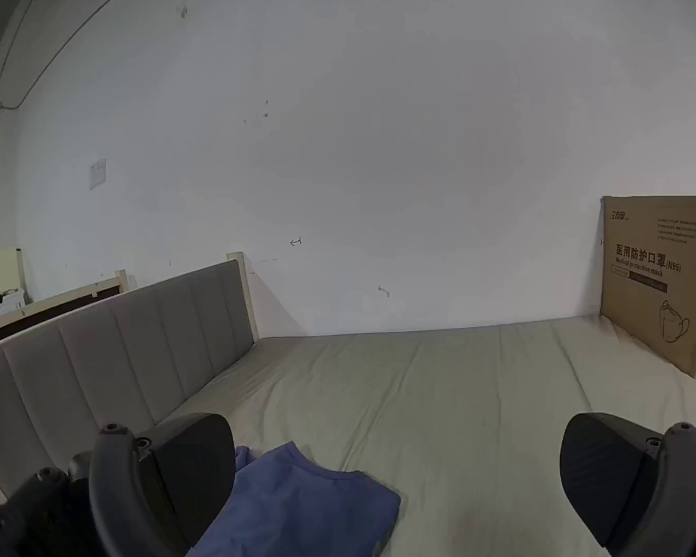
Let me know the depth of pixel (258, 61). -> 41 inches
At what distance from the camera does pixel (406, 205) appear? -> 41 inches
If you stretched a string from pixel (531, 256) straight to pixel (460, 222), how long would it be? -> 12 inches
Tell me how far it is between pixel (258, 61) and pixel (406, 205). -> 36 inches
What distance is pixel (531, 256) from the camera at? -> 38 inches
Give the 3D distance separating pixel (441, 154) and pixel (365, 45). -> 22 inches
Depth estimate for pixel (441, 154), please. -> 38 inches
